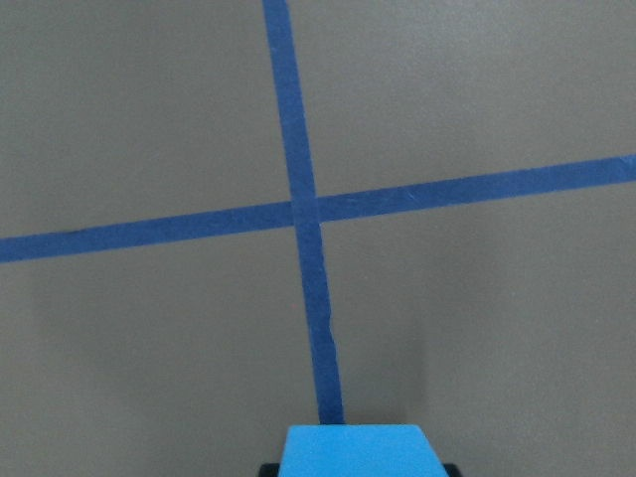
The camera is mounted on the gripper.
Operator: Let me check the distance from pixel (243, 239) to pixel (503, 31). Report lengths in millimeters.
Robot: 129
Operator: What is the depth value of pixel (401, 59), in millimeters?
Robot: 178
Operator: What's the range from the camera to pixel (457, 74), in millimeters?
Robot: 177
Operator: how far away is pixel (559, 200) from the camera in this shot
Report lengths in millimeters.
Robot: 174
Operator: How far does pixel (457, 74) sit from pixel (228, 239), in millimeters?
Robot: 110
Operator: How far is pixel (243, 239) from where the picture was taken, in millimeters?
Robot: 182
